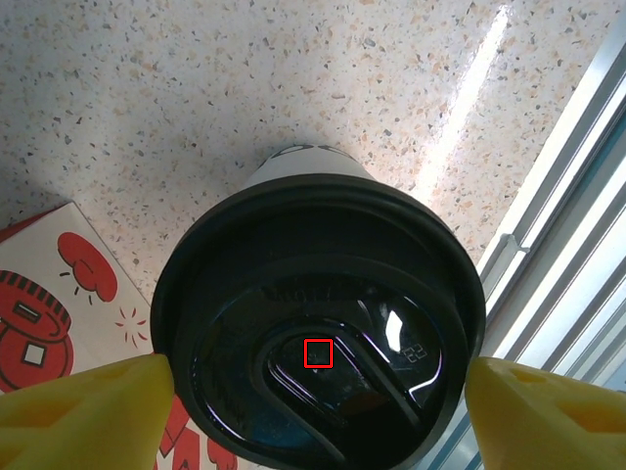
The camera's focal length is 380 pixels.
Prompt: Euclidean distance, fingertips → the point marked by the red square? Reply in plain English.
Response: Distance from the fingertips to the point marked by the red square: 0.6 cm.

